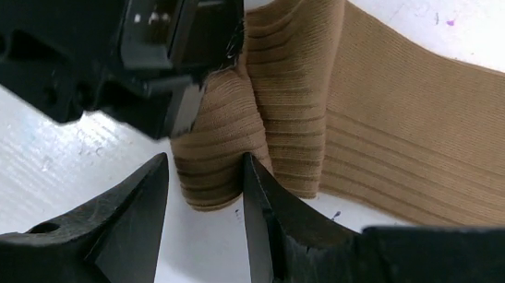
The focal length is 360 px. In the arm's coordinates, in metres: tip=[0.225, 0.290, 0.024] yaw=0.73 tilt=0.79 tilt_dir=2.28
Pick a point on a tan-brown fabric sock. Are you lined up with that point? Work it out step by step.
Tan-brown fabric sock: pixel (229, 130)
Spot straight below the gripper: (204, 164)
Error right in the image: about 0.011 m
Error up in the image: about 0.015 m
Image right, in the arm's axes = (cos(yaw), sin(yaw)) = (cos(0.73), sin(0.73)) = (0.745, 0.667)
Image up, in the arm's axes = (-sin(yaw), cos(yaw)) = (-0.667, 0.745)
Move = error right * image right + error up * image up = 0.011 * (0.745, 0.667) + 0.015 * (-0.667, 0.745) = (-0.002, 0.019) m
Target = tip + move = (0.225, 0.290) + (-0.002, 0.019) = (0.223, 0.309) m
Length of the move = sqrt((-0.002)^2 + 0.019^2) = 0.019 m
Lined up (within 0.02 m)? 0.019 < 0.02, so yes
